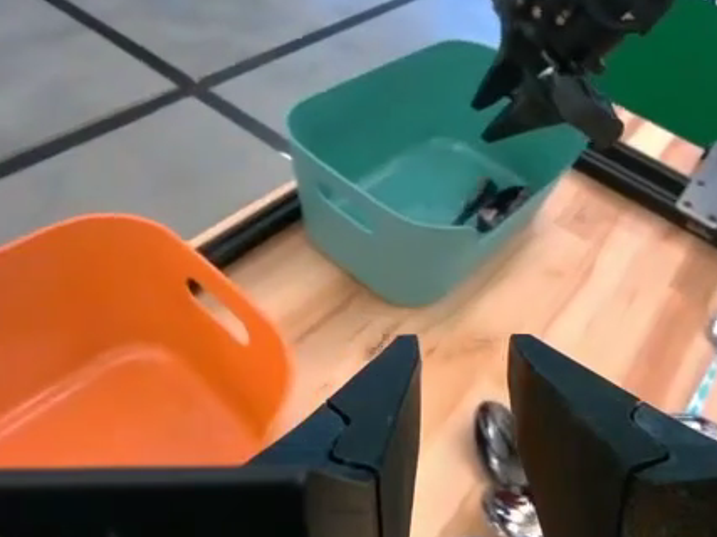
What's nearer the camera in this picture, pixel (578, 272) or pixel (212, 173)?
pixel (578, 272)

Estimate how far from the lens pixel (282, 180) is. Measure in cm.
175.3 cm

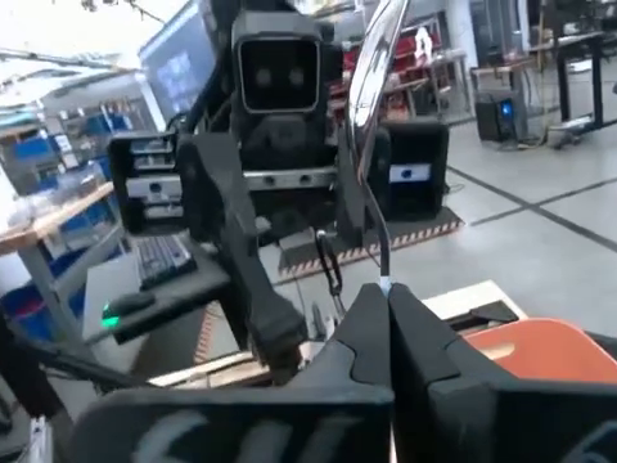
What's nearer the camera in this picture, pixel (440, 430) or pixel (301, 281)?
pixel (440, 430)

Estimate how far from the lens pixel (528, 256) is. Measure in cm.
241.5 cm

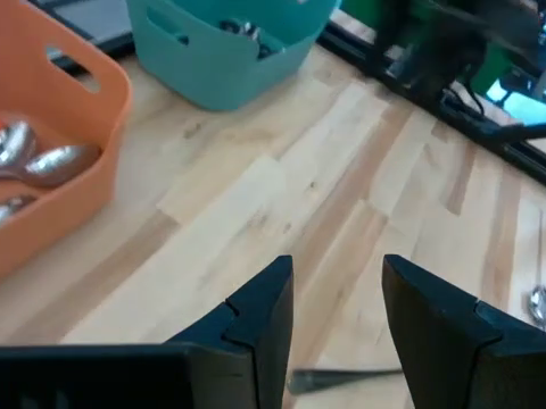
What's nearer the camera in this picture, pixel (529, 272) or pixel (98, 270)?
pixel (98, 270)

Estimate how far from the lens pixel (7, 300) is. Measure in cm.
29.0 cm

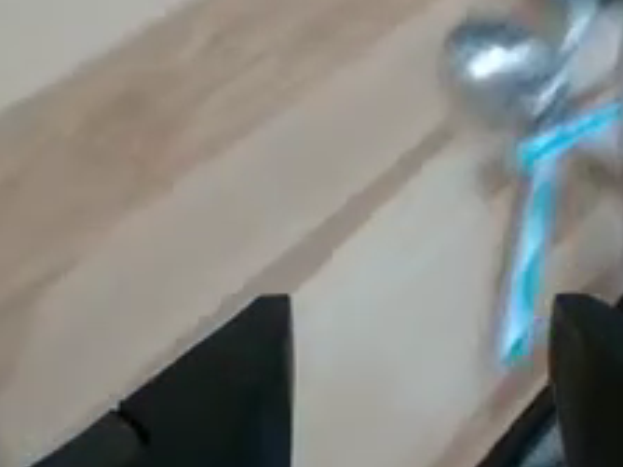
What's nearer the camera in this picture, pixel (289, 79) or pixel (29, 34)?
pixel (29, 34)

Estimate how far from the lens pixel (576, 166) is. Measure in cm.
40.5 cm

